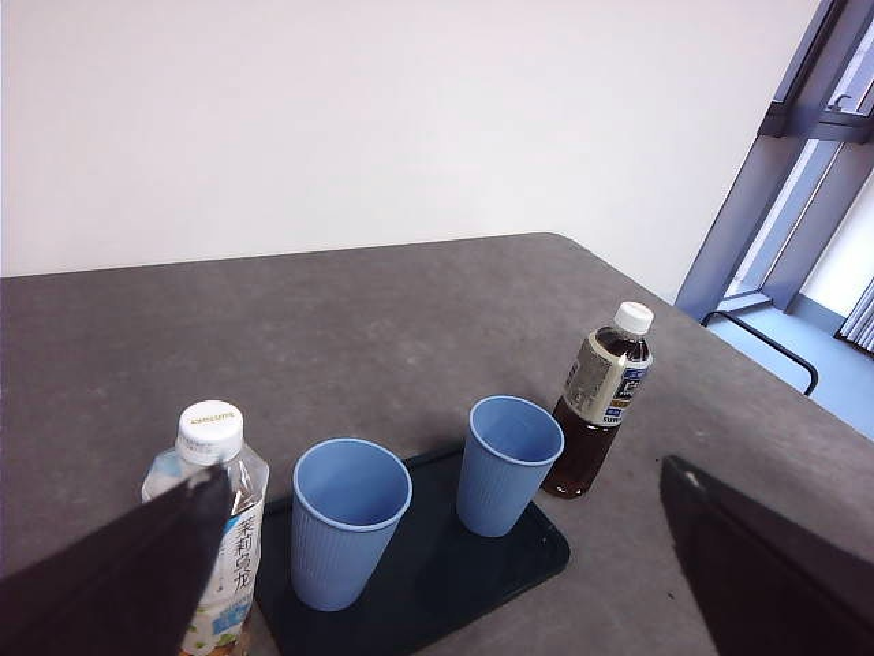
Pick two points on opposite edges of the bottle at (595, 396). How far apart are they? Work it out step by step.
Physical size ≈ 21.0 cm
Edge pixels: (549, 492), (640, 304)
Apparent size = sqrt((640 - 549)^2 + (492 - 304)^2) = 209 px
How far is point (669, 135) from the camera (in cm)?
129.8
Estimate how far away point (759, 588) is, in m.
0.089
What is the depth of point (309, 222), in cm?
90.2
